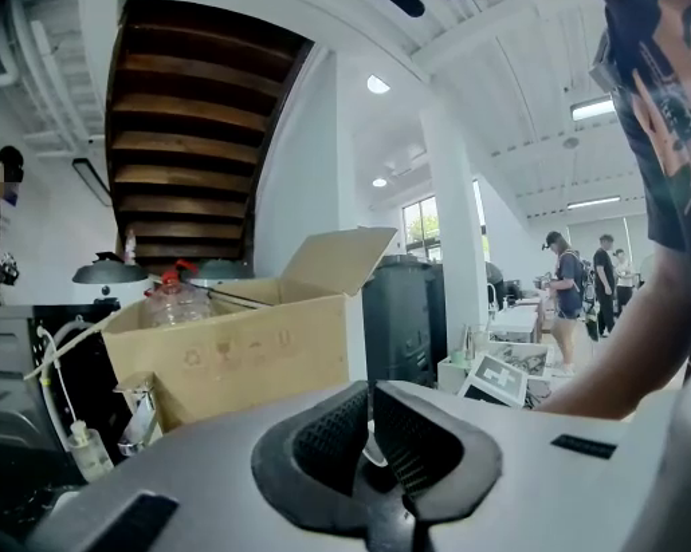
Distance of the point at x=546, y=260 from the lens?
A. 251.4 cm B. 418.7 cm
B.
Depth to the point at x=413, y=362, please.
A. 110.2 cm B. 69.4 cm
A.
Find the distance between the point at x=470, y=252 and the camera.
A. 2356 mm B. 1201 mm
B.
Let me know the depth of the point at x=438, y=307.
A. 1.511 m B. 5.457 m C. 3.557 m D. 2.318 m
A.
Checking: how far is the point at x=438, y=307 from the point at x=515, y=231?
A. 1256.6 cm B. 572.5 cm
B.
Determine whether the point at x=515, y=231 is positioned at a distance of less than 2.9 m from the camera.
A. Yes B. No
B.
